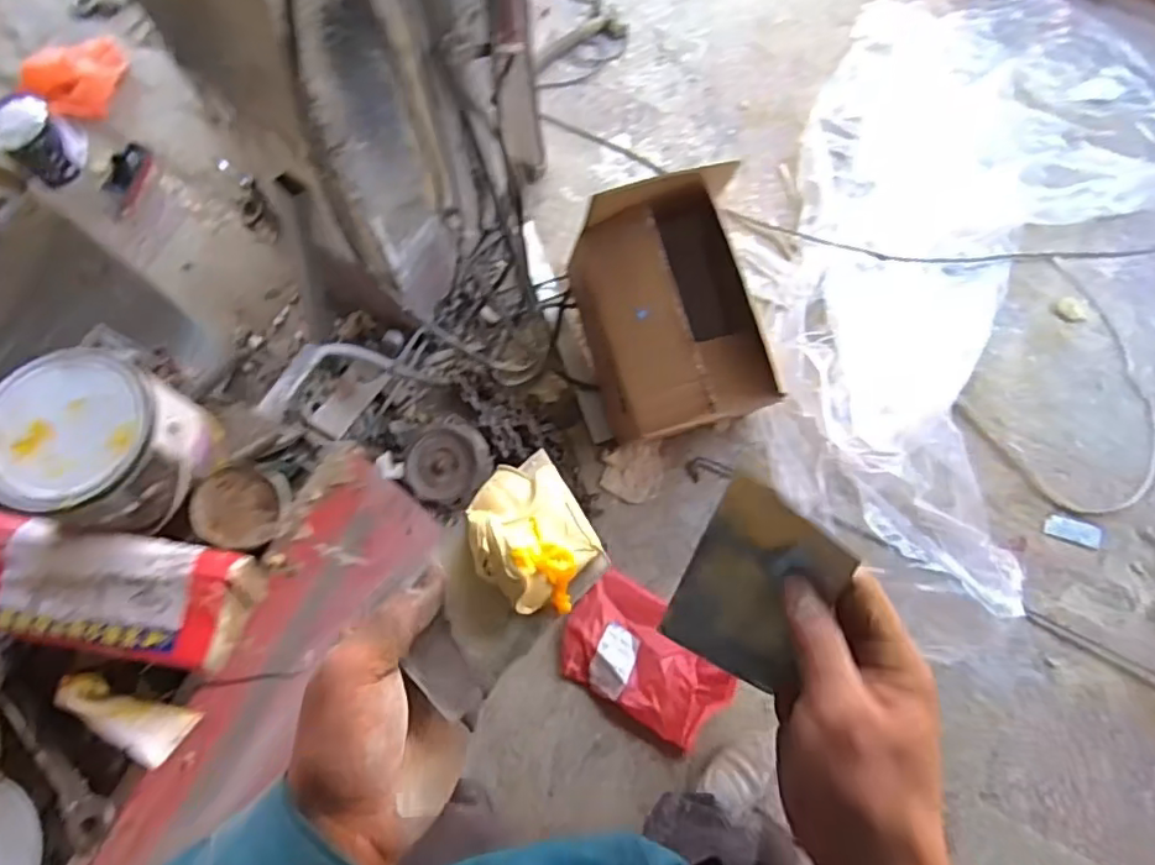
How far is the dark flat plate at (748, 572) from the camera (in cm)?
39.7
